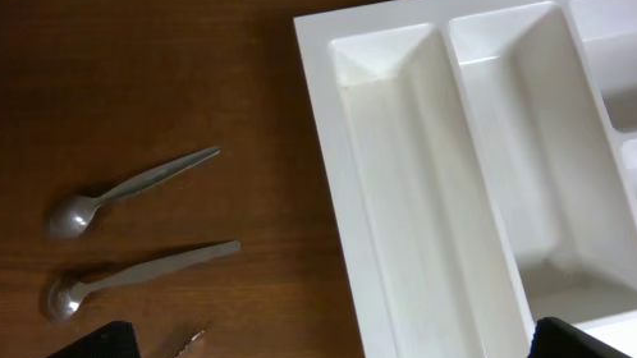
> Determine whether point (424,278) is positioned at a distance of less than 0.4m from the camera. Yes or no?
Yes
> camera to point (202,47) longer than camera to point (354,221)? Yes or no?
Yes
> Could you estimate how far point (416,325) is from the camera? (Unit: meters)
0.269m
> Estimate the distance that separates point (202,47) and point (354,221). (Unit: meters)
0.185m
